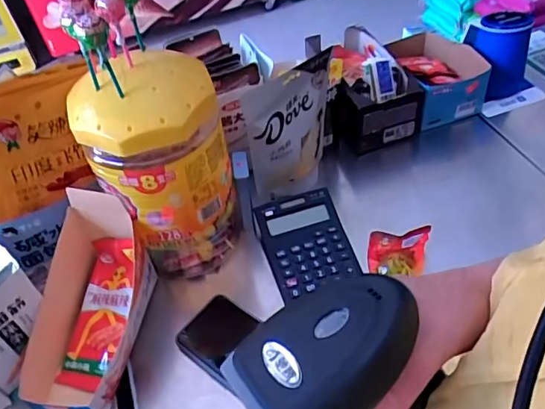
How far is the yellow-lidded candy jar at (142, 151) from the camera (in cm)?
55.8
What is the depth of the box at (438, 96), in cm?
82.1
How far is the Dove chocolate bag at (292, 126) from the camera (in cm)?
64.2
